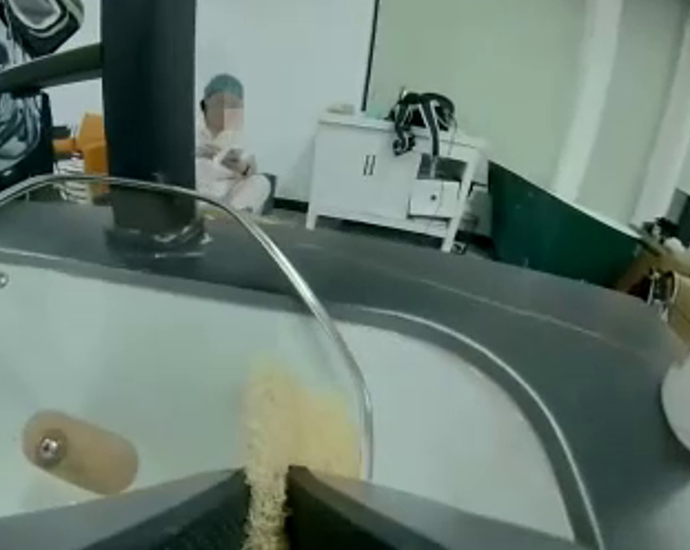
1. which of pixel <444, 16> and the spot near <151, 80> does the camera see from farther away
pixel <444, 16>
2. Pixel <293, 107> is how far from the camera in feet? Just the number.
7.7
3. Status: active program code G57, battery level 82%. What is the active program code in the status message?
The active program code is G57.
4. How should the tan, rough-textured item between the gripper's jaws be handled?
Grip it firmly and keep it level.
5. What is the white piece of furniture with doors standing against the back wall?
It is a white cabinet.
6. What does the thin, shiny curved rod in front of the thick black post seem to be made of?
It seems to be made of metal.
